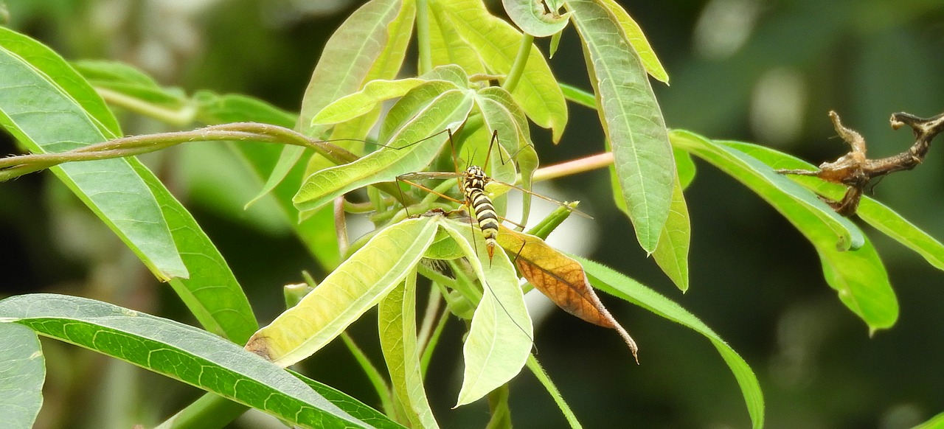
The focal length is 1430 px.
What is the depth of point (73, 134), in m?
0.270
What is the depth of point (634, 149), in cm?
26.7
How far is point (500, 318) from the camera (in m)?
0.244
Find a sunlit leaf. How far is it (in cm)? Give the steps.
Location: (816, 227)
Endpoints: (674, 131), (897, 310)
Size in pixels = sqrt((897 - 674)**2 + (310 - 131)**2) = 286 px
Real size ~ 6.9 cm
Depth = focal length * real size / size in pixels = 1430 * 6.9 / 286 = 34.5 cm
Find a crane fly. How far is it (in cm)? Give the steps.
Location: (478, 193)
Endpoints: (402, 175), (591, 218)
Size in pixels = sqrt((591 - 402)**2 + (218 - 175)**2) = 194 px
Real size ~ 3.7 cm
Depth = focal length * real size / size in pixels = 1430 * 3.7 / 194 = 27.3 cm
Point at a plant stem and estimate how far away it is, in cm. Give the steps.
Location: (371, 374)
Endpoints: (344, 332), (393, 410)
Size in pixels = sqrt((393 - 344)**2 + (410 - 332)**2) = 92 px
Real size ~ 2.0 cm
Depth = focal length * real size / size in pixels = 1430 * 2.0 / 92 = 31.1 cm
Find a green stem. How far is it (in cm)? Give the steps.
Location: (518, 63)
Endpoints: (508, 91), (531, 35)
Size in pixels = sqrt((531 - 508)**2 + (91 - 35)**2) = 61 px
Real size ~ 1.2 cm
Depth = focal length * real size / size in pixels = 1430 * 1.2 / 61 = 28.1 cm
